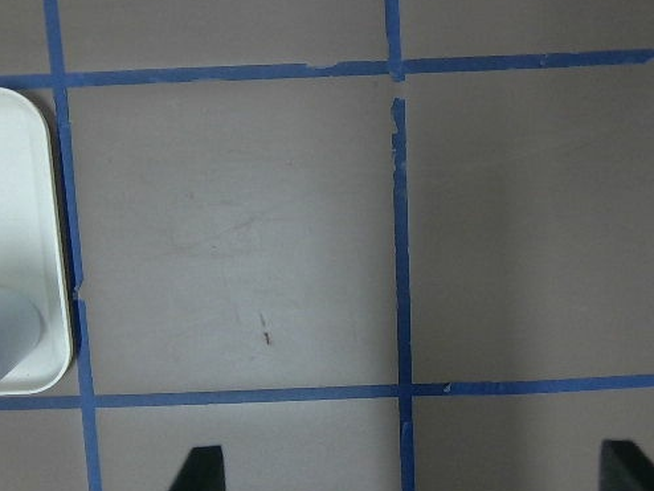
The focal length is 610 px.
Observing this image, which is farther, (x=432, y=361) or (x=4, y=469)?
(x=4, y=469)

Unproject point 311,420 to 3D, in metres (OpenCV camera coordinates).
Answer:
(-0.011, 0.133, 0.472)

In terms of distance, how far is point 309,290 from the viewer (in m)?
0.458

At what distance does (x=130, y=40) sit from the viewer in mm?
438

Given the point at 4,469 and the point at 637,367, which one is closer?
the point at 637,367

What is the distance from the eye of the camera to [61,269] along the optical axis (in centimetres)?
45.8

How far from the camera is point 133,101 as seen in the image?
44.4 centimetres

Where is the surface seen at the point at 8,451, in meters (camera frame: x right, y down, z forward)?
(-0.245, 0.159, 0.488)

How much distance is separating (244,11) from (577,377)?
36.3cm

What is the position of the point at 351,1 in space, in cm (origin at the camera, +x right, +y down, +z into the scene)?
(1.7, -17.0, 42.6)

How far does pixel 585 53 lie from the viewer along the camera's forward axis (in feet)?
1.385

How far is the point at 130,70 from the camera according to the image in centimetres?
44.2

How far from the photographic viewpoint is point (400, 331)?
0.458 m

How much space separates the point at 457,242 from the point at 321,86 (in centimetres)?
15.0

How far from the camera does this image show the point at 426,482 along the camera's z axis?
47.4 centimetres

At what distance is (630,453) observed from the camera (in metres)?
0.133

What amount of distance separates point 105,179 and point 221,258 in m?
0.101

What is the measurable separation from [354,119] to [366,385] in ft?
0.651

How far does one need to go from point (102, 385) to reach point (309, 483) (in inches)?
6.87

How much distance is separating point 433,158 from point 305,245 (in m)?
0.113
